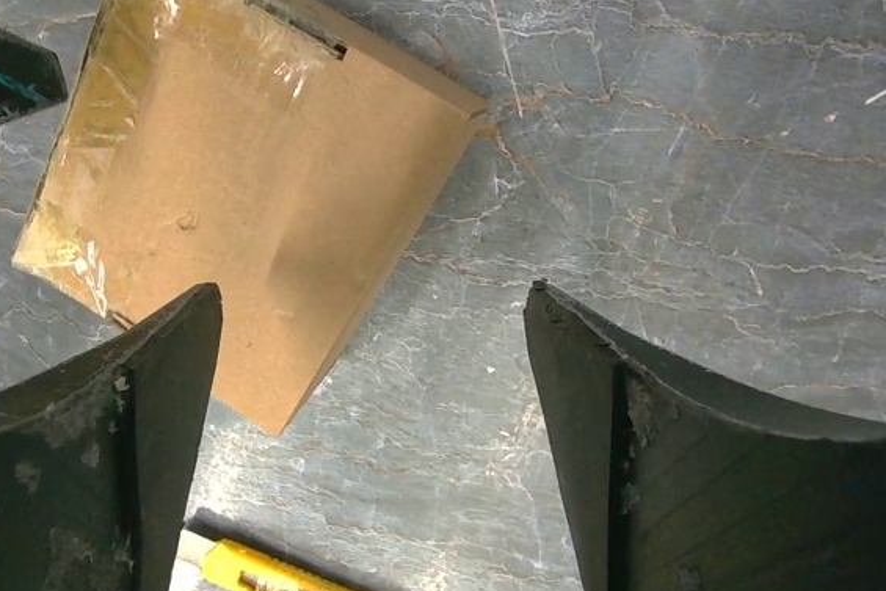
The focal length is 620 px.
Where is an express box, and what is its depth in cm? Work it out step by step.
Pixel: (243, 170)
Edges: (81, 71), (387, 273)
Apparent size = √((387 − 81)² + (273 − 71)²) = 367 px
Physical size ≈ 10.4 cm
Distance = focal length × physical size / apparent size = 620 × 10.4 / 367 = 17.6 cm
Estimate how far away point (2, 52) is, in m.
0.133
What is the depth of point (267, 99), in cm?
16.0
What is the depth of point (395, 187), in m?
0.157
